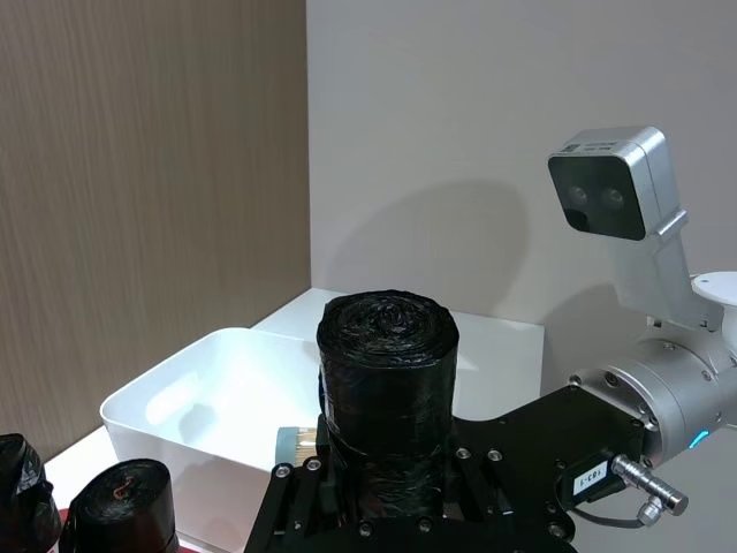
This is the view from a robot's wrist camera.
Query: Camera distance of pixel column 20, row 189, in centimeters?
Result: Roughly 43.4 centimeters.
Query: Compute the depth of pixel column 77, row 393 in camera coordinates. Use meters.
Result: 0.517 meters or so.
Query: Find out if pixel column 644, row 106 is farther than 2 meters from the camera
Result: No
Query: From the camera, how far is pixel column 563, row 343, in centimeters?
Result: Roughly 84.9 centimeters from the viewpoint.
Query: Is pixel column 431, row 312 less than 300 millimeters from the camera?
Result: Yes
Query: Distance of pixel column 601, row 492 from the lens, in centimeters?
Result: Around 20.6 centimeters.
